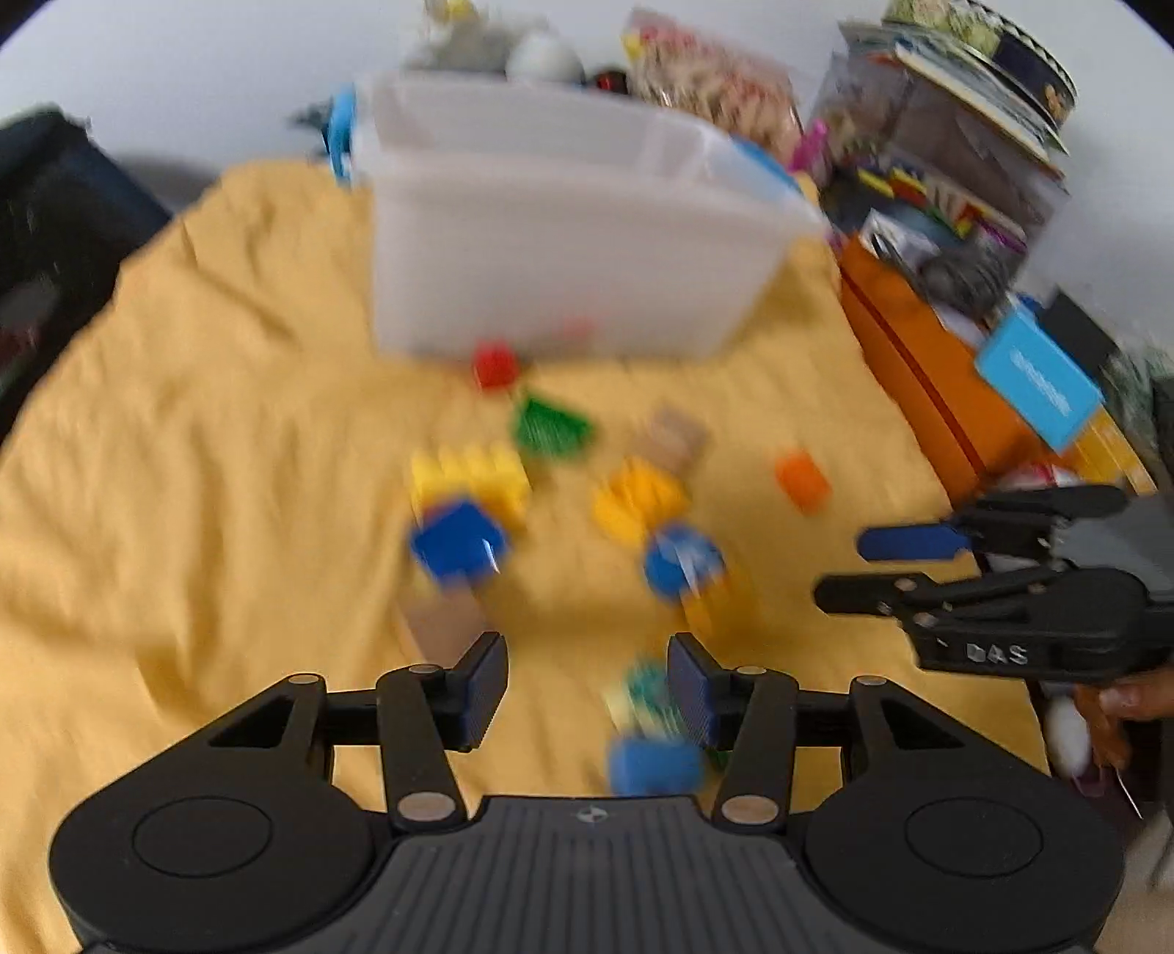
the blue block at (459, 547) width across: 1.4in.
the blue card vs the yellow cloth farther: The blue card.
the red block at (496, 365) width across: 1.0in.
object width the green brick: 1.5in.
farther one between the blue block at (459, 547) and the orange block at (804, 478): The orange block.
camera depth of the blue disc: 9.9in.
